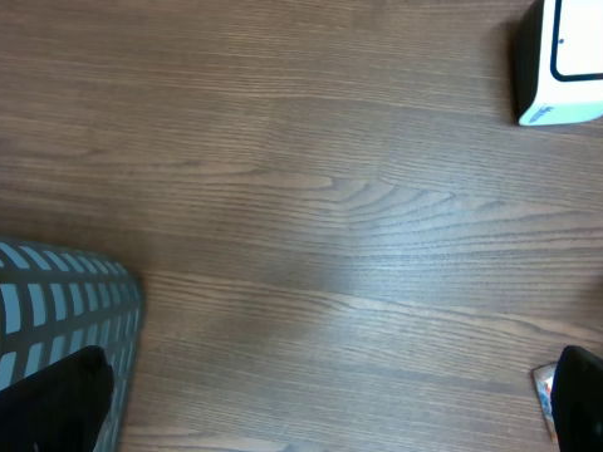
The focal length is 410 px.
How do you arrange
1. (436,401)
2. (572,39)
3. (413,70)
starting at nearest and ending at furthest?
1. (572,39)
2. (436,401)
3. (413,70)

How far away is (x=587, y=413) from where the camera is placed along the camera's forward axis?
0.079 meters

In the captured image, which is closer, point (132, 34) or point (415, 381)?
point (415, 381)

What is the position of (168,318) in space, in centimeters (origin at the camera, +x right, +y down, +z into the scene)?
(-14.3, 10.0, 44.2)

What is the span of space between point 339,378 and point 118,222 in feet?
0.962

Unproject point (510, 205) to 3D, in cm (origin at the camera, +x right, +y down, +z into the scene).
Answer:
(22.6, -2.2, 43.4)

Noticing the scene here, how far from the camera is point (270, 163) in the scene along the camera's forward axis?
450mm

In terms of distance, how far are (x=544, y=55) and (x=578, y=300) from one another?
9.95 inches

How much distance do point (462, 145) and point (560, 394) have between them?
15.47 inches

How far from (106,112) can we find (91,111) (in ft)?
0.058

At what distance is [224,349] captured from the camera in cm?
43.7

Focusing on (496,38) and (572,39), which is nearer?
(572,39)

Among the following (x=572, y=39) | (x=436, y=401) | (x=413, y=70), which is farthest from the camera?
(x=413, y=70)

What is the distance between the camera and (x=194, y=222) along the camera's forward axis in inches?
17.66

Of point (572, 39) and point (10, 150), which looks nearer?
point (572, 39)

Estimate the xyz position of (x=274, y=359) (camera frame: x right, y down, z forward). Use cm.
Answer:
(-2.9, 14.2, 43.4)

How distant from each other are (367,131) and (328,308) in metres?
0.197

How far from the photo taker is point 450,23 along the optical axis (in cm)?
45.2

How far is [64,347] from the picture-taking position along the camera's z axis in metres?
0.269

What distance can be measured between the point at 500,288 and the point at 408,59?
269 millimetres

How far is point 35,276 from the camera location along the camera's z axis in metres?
0.248

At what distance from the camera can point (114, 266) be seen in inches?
15.52

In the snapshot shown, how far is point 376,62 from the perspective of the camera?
1.486 feet
